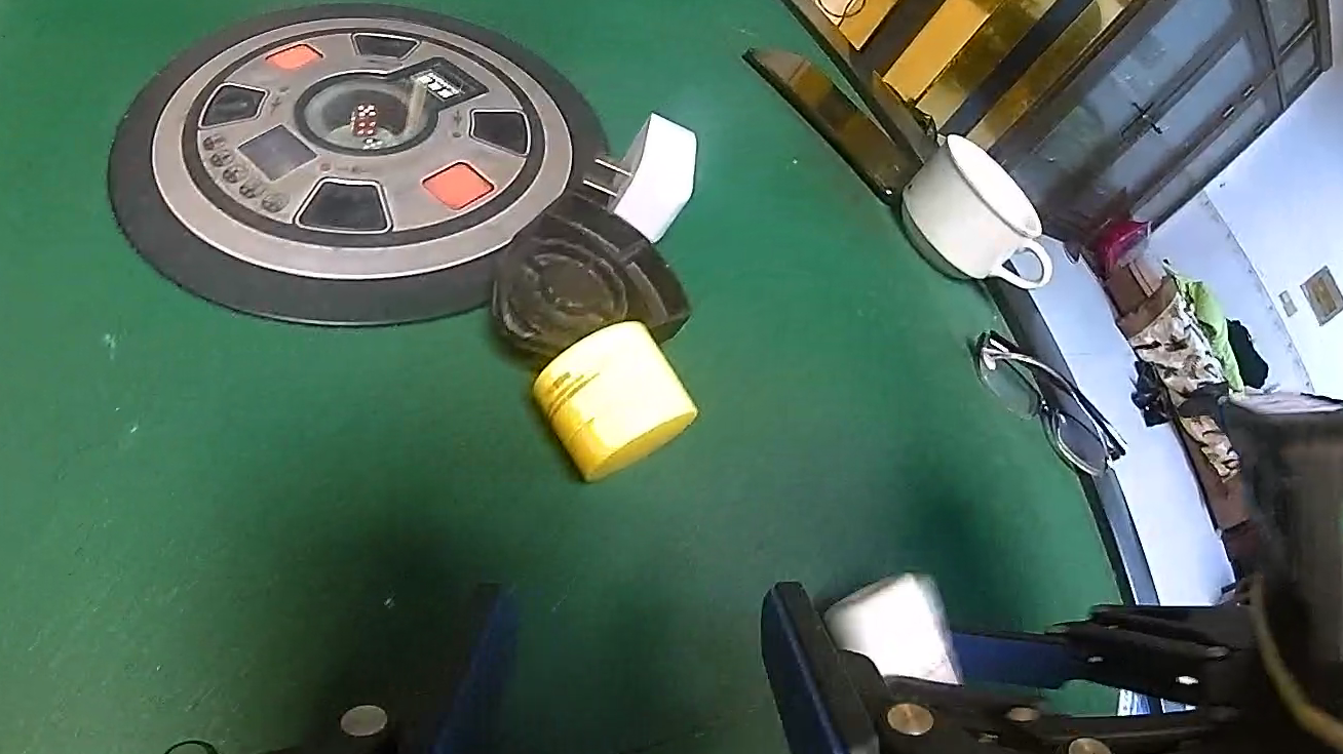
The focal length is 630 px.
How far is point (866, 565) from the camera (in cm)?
22.9
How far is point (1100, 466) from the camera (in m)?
0.32
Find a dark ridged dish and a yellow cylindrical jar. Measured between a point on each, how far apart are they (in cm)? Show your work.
Dark ridged dish: at (570, 284), depth ≈ 19.7 cm
Yellow cylindrical jar: at (616, 402), depth ≈ 18.0 cm
Gap in the image plane ≈ 4.2 cm
Depth gap = 19.7 − 18.0 = 1.7 cm
Total distance = √(gap in the image plane² + depth gap²) = √(4.2² + 1.7²) = 4.5 cm
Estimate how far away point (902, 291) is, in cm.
33.2
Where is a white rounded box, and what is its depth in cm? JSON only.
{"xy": [662, 176], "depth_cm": 22.7}
